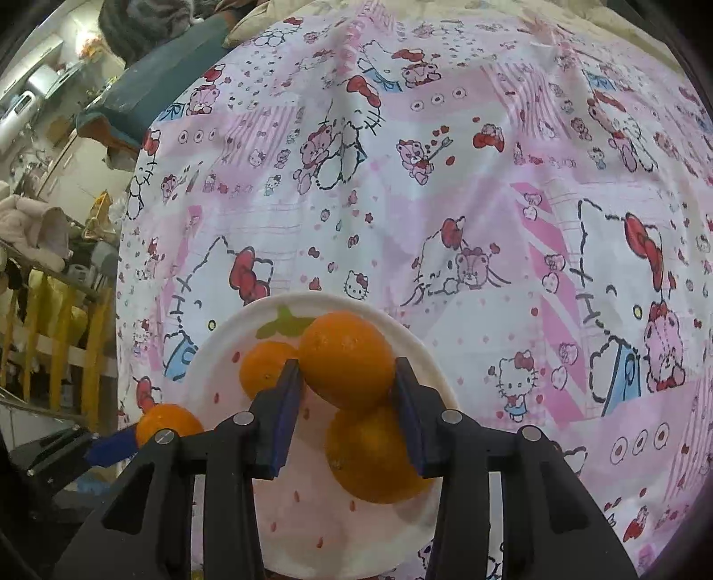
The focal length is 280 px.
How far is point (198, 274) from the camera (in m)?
0.23
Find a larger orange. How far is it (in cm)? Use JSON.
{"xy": [345, 355], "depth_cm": 9.8}
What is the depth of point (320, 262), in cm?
19.7
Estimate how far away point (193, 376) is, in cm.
18.1
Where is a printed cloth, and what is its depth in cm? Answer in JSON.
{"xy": [503, 182], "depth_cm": 16.4}
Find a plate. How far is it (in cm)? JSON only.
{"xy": [315, 530], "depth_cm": 13.6}
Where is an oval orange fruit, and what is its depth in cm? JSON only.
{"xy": [261, 367], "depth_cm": 15.9}
